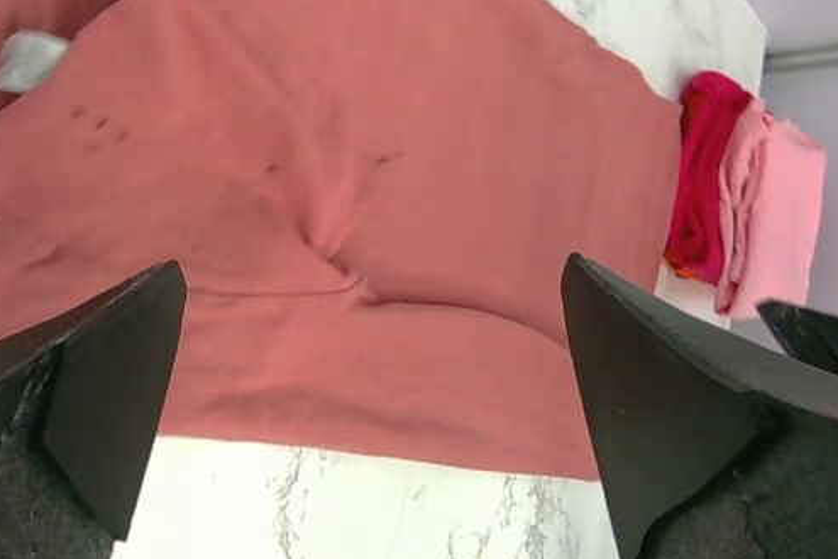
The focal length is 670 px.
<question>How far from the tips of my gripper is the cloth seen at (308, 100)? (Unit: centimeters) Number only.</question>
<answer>24.1</answer>
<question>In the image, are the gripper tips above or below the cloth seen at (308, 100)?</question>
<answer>below</answer>
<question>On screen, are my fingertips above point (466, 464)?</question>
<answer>yes</answer>
